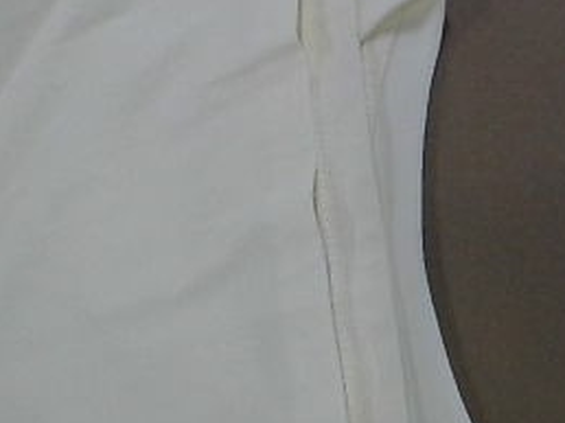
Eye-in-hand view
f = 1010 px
which is deeper the point at x=73, y=169 or the point at x=296, y=382 Answer: The point at x=73, y=169.
What distance is the point at x=22, y=64 from the camera at? Answer: ~42.4 centimetres.
Distance from camera to the point at x=283, y=277: does it exceed 80 centimetres? Answer: No.
distance camera the point at x=373, y=303 Answer: ~30.9 centimetres.
The point at x=290, y=202 is how far from the camera? Answer: ~33.6 centimetres.
The point at x=290, y=202 and the point at x=22, y=64: distance? Answer: ~14.9 centimetres.
Less than 20 centimetres from the camera: is that where the point at x=535, y=314 is? Answer: No.
